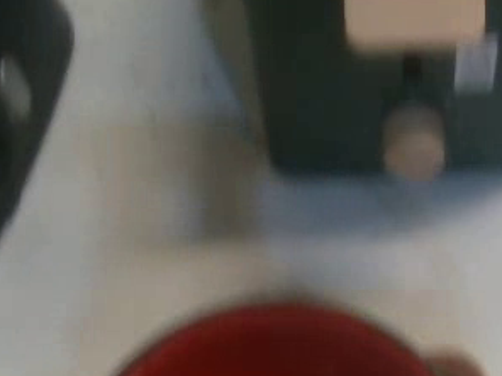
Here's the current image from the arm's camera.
(1) would the round knob be more than 10mm across
Solution: yes
